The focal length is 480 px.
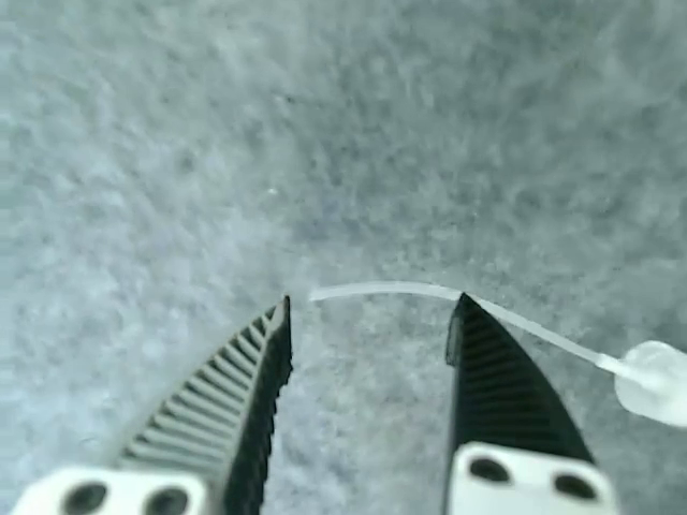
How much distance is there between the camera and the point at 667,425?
0.532 ft

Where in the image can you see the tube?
(388, 288)

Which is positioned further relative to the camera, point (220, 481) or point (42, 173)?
point (42, 173)

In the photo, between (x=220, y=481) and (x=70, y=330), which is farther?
(x=70, y=330)

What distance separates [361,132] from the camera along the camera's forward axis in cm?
12.4

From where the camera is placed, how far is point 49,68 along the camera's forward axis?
0.118 meters

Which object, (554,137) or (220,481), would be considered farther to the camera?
(554,137)

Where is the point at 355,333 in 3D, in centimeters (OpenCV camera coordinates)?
(0.4, 2.2, 14.8)

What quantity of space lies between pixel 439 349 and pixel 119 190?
103mm

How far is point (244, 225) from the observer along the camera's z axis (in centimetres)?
13.4

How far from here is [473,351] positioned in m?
0.107

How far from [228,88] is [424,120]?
49 millimetres

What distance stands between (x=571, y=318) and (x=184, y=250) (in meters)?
0.115

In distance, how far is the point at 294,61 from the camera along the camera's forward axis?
0.384ft

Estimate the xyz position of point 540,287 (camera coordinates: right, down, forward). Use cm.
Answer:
(5.8, 0.7, 14.1)

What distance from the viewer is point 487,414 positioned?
89 mm

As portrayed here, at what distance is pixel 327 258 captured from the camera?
5.42 inches

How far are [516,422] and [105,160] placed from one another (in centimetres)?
11.5
